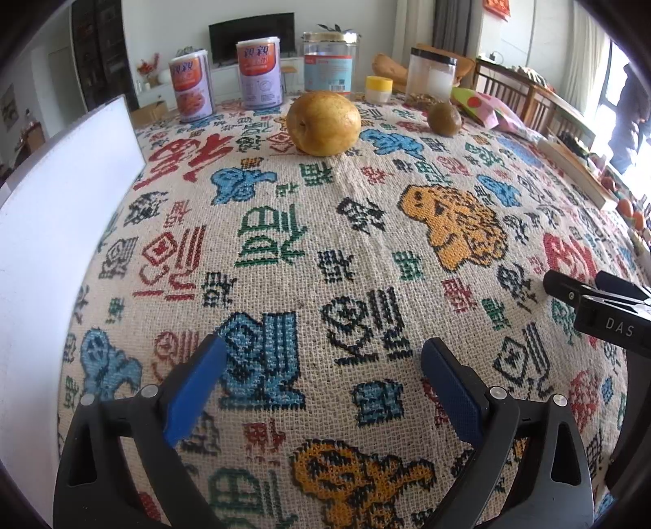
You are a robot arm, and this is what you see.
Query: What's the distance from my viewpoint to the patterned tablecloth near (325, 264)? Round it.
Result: Maybe 6 in.
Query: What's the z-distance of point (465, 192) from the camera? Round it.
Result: Looks like 8 in.
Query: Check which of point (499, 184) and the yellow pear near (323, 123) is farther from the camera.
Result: Point (499, 184).
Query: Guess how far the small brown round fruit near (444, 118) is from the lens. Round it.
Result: It's roughly 10 in from the lens.
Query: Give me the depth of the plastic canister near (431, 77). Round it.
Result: Roughly 12 in.
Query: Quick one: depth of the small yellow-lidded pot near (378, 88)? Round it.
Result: Its depth is about 13 in.
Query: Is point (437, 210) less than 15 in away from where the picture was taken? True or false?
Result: true
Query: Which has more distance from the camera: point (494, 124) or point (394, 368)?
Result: Point (494, 124) is further away.
